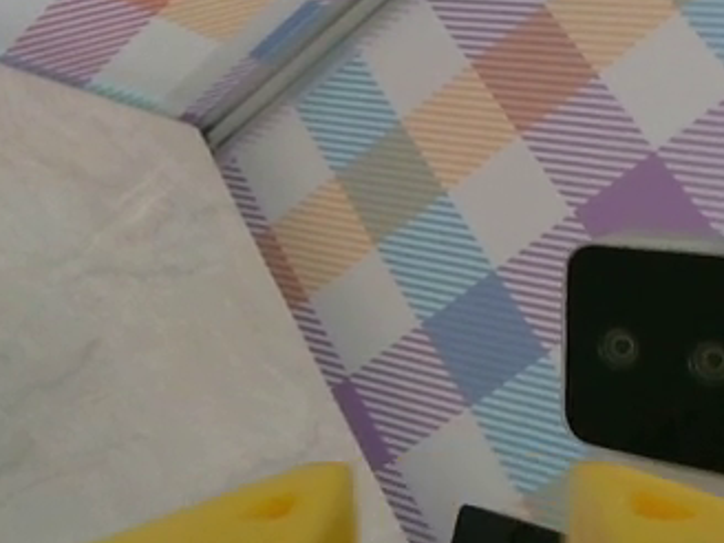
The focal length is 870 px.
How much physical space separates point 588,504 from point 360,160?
790mm

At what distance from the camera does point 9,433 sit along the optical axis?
1.598 ft

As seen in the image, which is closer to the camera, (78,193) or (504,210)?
(78,193)

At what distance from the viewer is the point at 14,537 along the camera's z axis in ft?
1.487

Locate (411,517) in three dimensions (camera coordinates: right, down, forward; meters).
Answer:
(0.046, 0.218, 0.798)

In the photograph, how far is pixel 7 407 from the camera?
49.6cm

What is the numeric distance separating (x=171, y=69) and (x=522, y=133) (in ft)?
1.099

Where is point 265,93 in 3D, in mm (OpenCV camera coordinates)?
(-97, -183, 891)

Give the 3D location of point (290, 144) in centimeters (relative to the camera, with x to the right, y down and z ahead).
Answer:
(-7.3, -13.3, 90.5)

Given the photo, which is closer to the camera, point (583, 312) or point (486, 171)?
point (583, 312)

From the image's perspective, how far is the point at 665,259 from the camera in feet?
0.515

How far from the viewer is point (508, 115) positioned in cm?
78.5

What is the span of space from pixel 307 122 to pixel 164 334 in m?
0.335

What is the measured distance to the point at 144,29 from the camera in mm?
762

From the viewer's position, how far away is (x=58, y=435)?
1.680 feet

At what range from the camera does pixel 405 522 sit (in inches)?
31.34

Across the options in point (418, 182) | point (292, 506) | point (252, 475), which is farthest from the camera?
point (418, 182)

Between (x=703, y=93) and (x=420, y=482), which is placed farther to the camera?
(x=420, y=482)

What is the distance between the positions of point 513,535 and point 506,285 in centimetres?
60.5

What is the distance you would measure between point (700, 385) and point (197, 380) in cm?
51.7

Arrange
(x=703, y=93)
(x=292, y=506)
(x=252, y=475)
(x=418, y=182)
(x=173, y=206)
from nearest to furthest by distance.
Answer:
(x=292, y=506) < (x=252, y=475) < (x=703, y=93) < (x=173, y=206) < (x=418, y=182)

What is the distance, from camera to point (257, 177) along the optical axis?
3.030ft

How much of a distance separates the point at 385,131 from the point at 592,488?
0.782m
